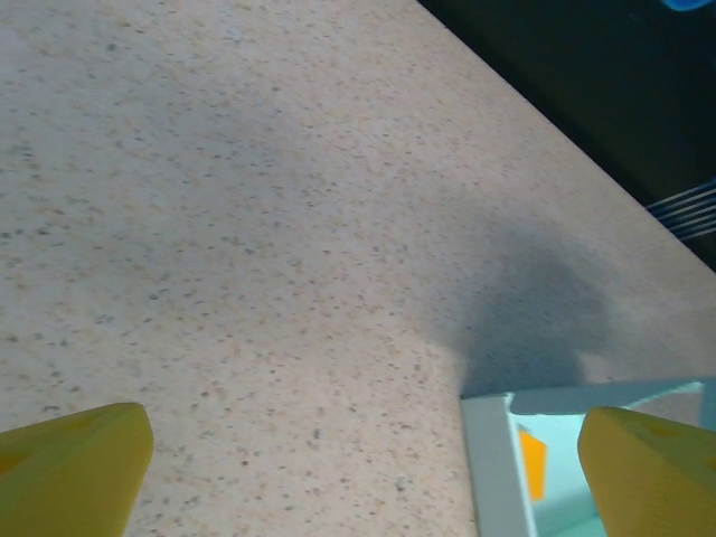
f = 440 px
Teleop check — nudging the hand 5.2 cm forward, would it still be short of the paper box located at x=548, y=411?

yes

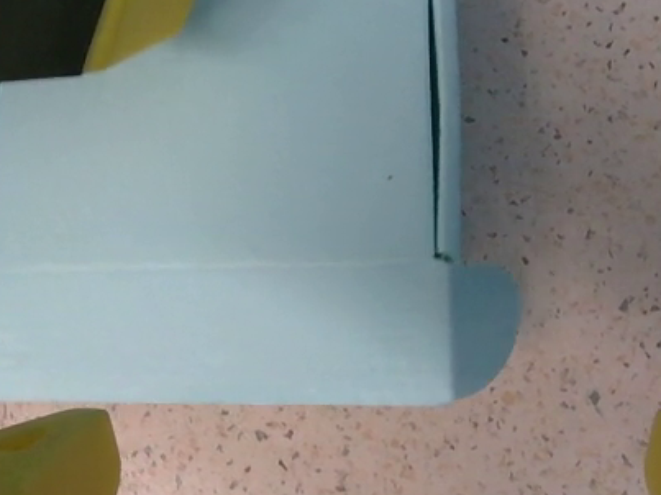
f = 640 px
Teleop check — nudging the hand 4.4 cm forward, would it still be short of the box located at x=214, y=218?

yes

